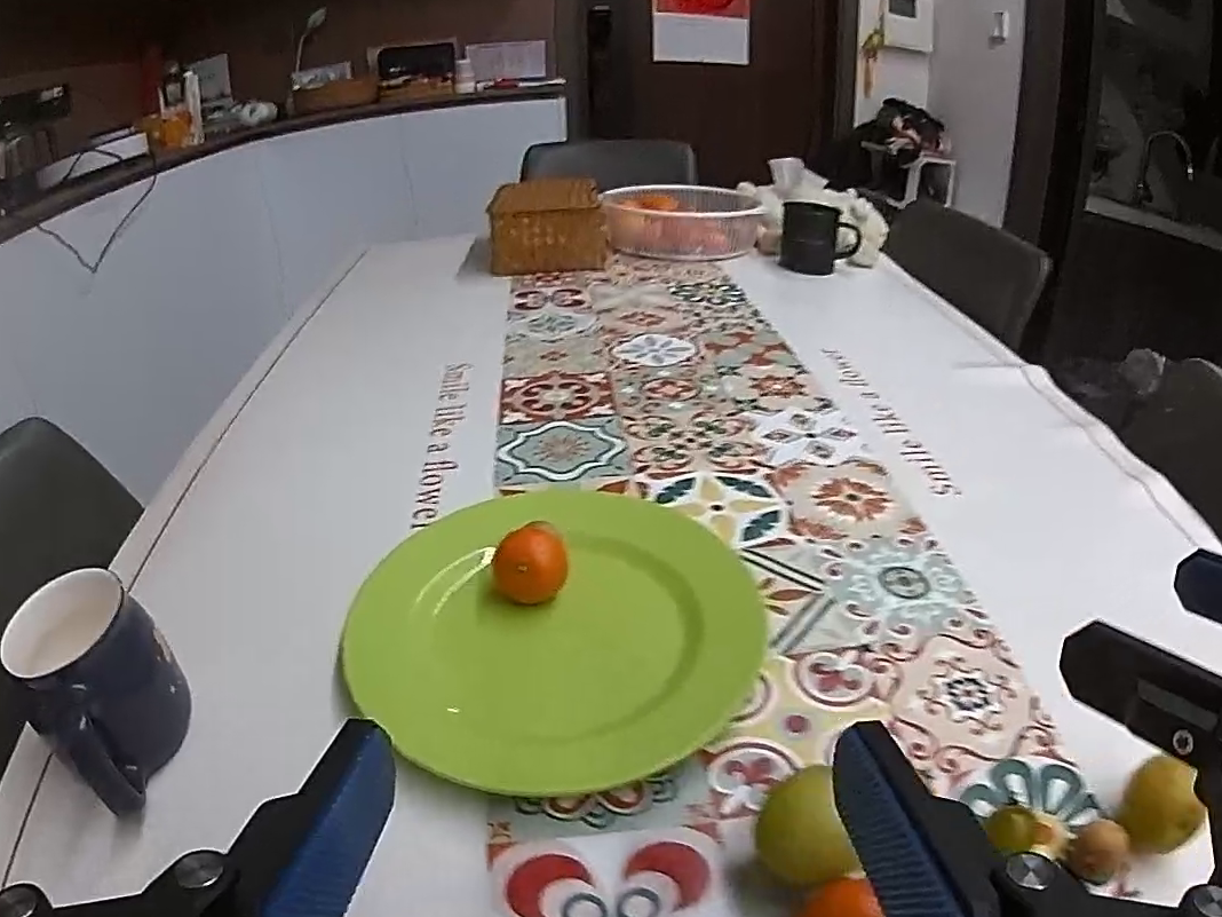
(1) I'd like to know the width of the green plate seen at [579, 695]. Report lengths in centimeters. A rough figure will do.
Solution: ~21 centimeters
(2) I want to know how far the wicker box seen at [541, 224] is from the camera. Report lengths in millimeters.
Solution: ~863 millimeters
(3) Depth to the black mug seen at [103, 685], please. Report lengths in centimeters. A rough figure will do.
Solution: ~25 centimeters
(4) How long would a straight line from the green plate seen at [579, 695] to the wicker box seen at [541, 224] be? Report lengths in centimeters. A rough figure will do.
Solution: ~73 centimeters
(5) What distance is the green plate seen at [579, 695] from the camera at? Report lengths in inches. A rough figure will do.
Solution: ~13 inches
